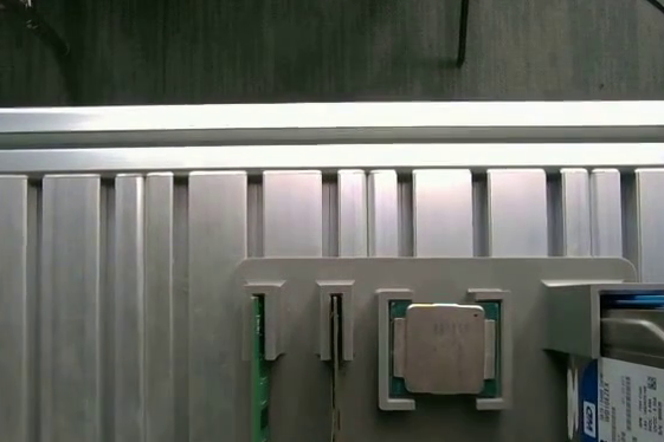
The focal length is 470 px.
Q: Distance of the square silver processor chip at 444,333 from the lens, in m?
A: 0.223 m
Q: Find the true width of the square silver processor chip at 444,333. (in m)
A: 0.039 m
